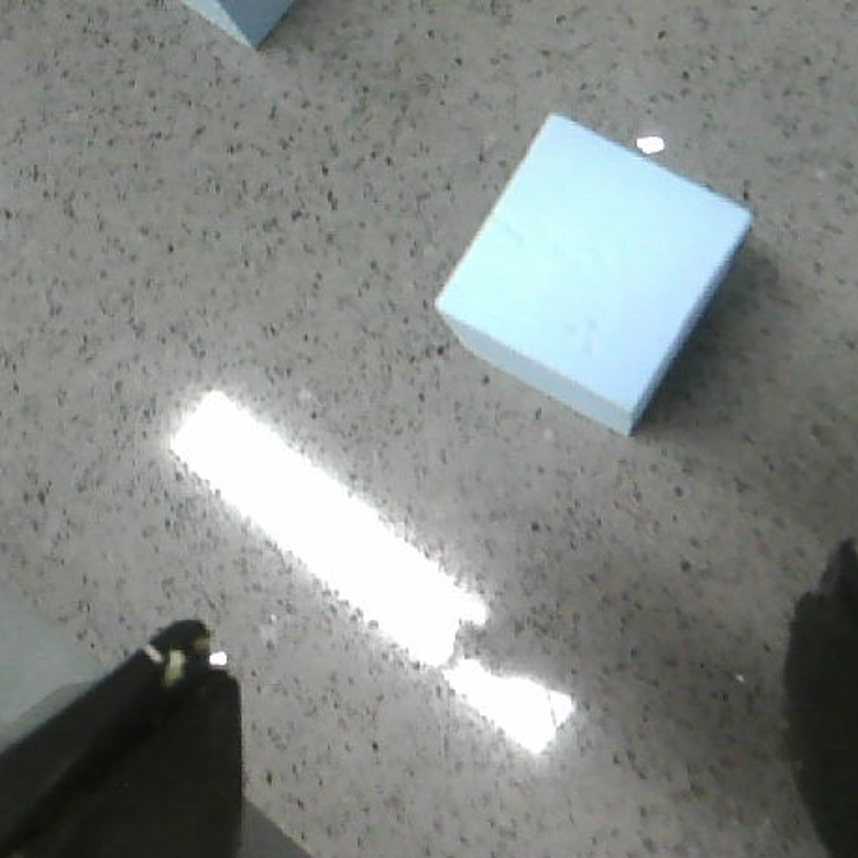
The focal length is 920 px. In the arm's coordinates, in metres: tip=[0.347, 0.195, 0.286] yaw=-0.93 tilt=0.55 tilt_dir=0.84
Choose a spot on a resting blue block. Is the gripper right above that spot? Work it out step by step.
Resting blue block: pixel (579, 289)
Spot straight below the gripper: (571, 628)
Offset right in the image ≈ 0.008 m
Offset up in the image ≈ 0.086 m
Image right, in the arm's axes = (cos(yaw), sin(yaw)) = (cos(-0.93), sin(-0.93)) = (0.598, -0.802)
Image up, in the arm's axes = (-sin(yaw), cos(yaw)) = (0.802, 0.598)
Move = offset right · image right + offset up · image up = 0.008 · (0.598, -0.802) + 0.086 · (0.802, 0.598) = (0.074, 0.045) m
Target = tip + move = (0.347, 0.195) + (0.074, 0.045) = (0.421, 0.240) m
Distance to move = √(0.074² + 0.045²) = 0.087 m
Lined up (within 0.02 m)? 0.087 ≥ 0.02, so no
